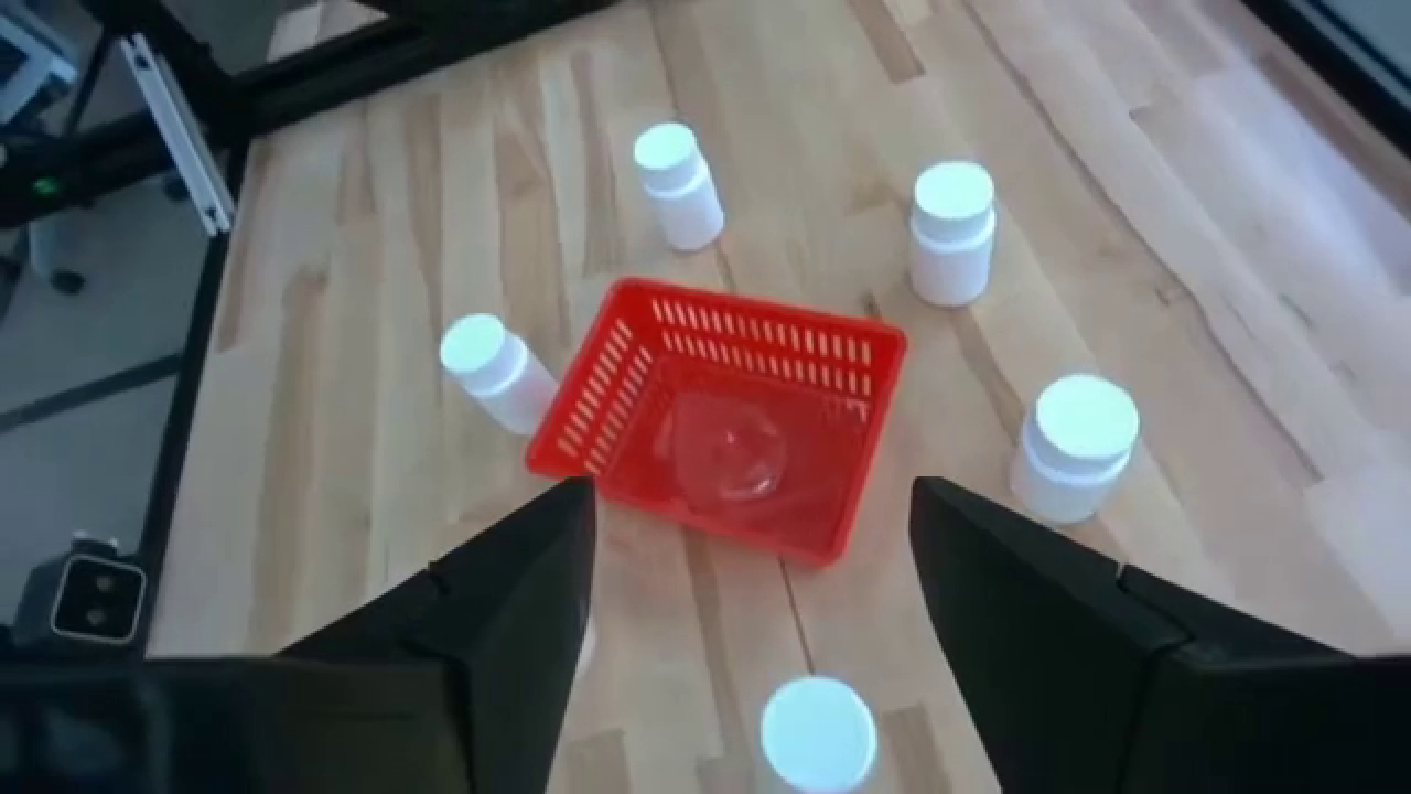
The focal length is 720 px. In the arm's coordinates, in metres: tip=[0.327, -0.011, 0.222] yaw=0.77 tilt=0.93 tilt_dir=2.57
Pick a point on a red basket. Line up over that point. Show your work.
Red basket: at (728, 420)
Going straight down, the gripper lands at: (887, 706)
Error right in the image ≈ -0.065 m
Error up in the image ≈ 0.143 m
Image right, in the arm's axes = (cos(yaw), sin(yaw)) = (cos(0.77), sin(0.77)) = (0.718, 0.696)
Image up, in the arm's axes = (-sin(yaw), cos(yaw)) = (-0.696, 0.718)
Move = error right × image right + error up × image up = -0.065 × (0.718, 0.696) + 0.143 × (-0.696, 0.718) = (-0.146, 0.057) m
Goal = tip + move = (0.327, -0.011) + (-0.146, 0.057) = (0.181, 0.046) m
Length of the move = √((-0.146)² + 0.057²) = 0.157 m
Already lined up (within 0.02 m)? 0.157 ≥ 0.02, so no
